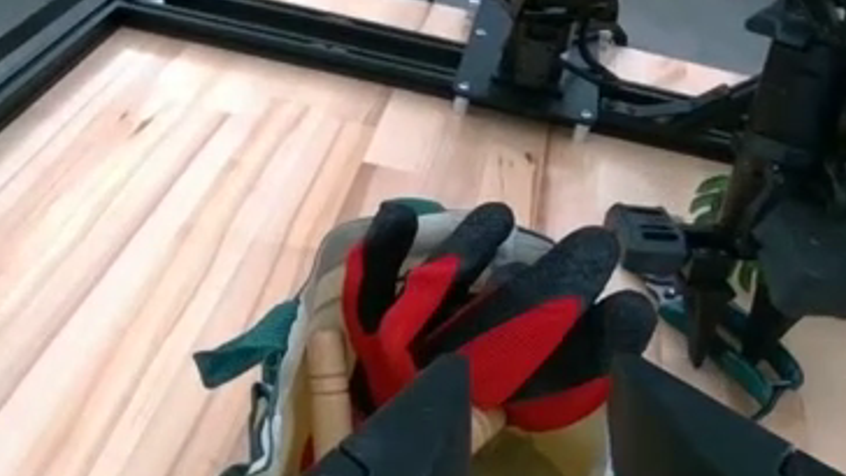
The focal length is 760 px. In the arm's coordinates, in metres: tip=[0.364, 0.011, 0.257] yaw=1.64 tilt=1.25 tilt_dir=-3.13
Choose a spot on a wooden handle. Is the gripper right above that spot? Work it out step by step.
Wooden handle: at (326, 342)
Where the gripper would land: below the image
Error right in the image ≈ -0.044 m
Error up in the image ≈ 0.109 m
Image right, in the arm's axes = (cos(yaw), sin(yaw)) = (cos(1.64), sin(1.64)) = (-0.069, 0.998)
Image up, in the arm's axes = (-sin(yaw), cos(yaw)) = (-0.998, -0.069)
Move = error right × image right + error up × image up = -0.044 × (-0.069, 0.998) + 0.109 × (-0.998, -0.069) = (-0.106, -0.051) m
Goal = tip + move = (0.364, 0.011) + (-0.106, -0.051) = (0.258, -0.040) m
Distance to move = √((-0.106)² + (-0.051)²) = 0.118 m
Lined up (within 0.02 m)? 0.118 ≥ 0.02, so no
